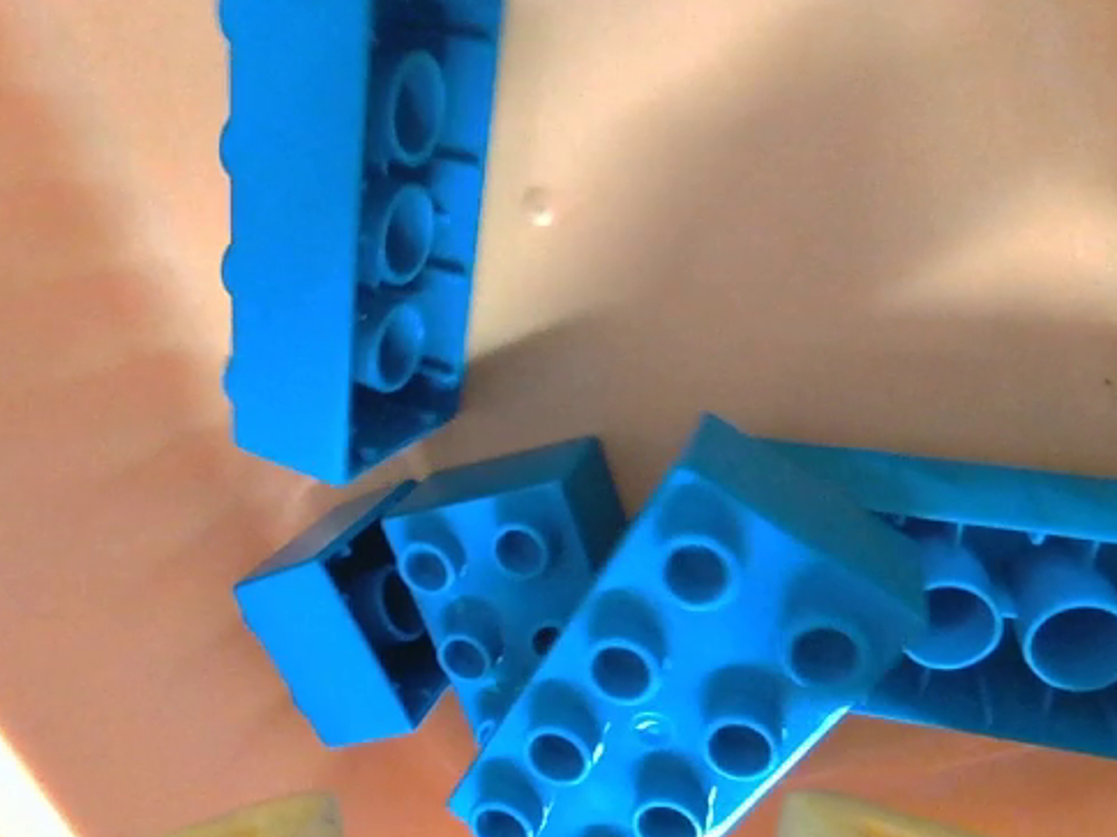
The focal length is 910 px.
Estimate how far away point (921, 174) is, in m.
0.12
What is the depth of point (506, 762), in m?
0.12
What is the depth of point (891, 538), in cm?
10.2
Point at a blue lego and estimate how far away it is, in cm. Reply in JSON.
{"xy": [354, 144], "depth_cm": 10.3}
